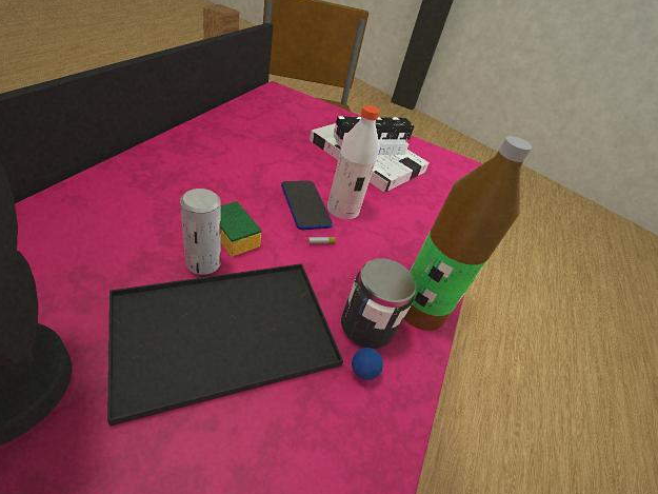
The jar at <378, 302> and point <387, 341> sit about 10 cm from each other.
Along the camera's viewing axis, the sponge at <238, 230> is 63 cm out.
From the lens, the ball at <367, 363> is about 50 cm away.
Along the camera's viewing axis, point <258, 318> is 56 cm out.
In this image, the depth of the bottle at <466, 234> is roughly 47 cm.
